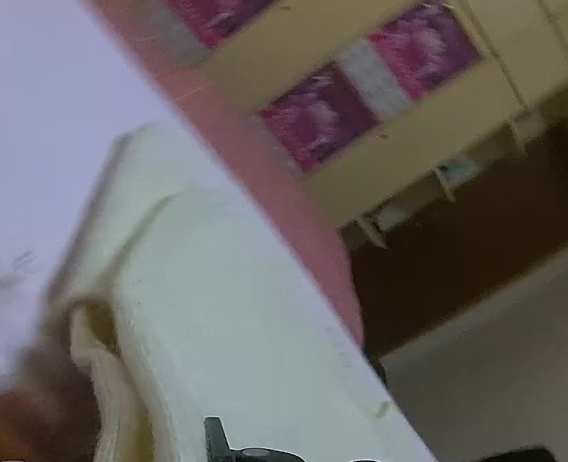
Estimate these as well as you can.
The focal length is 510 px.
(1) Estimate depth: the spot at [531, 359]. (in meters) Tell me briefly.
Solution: I'd say 2.88m.
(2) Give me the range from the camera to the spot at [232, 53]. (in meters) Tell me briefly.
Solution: Close to 2.31m.
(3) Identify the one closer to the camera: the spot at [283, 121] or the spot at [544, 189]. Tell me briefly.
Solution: The spot at [283, 121] is nearer the lens.
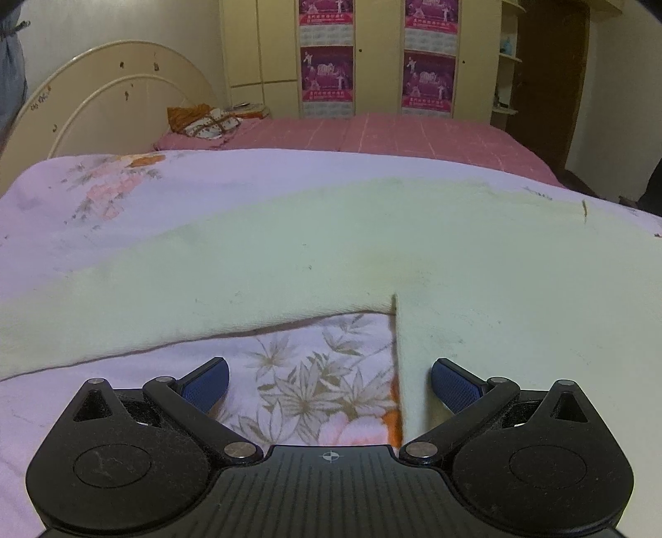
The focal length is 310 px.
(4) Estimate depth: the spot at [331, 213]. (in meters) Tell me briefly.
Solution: I'd say 0.25m.
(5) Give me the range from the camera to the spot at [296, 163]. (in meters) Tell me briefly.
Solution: Close to 0.33m.
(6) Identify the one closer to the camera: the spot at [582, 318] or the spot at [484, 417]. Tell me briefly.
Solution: The spot at [484, 417] is nearer the lens.
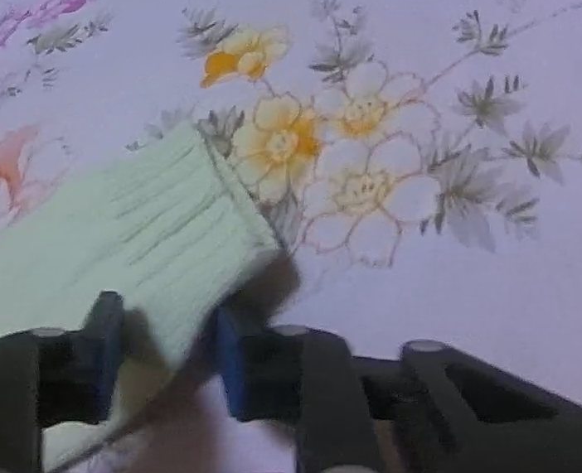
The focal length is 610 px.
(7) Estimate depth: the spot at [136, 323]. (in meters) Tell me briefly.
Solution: I'd say 0.15m.
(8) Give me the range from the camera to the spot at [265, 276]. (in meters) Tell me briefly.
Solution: Close to 0.16m.
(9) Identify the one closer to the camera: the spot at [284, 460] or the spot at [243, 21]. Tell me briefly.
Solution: The spot at [284, 460] is nearer the lens.
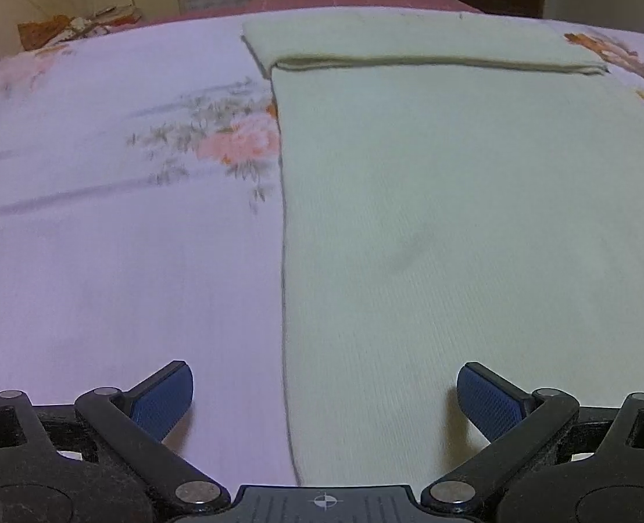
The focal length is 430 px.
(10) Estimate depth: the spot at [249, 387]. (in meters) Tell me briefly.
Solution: I'd say 0.13m.
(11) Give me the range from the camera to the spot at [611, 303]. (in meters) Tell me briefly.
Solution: Close to 0.14m.
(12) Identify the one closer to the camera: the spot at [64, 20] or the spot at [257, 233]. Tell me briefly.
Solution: The spot at [257, 233] is nearer the lens.
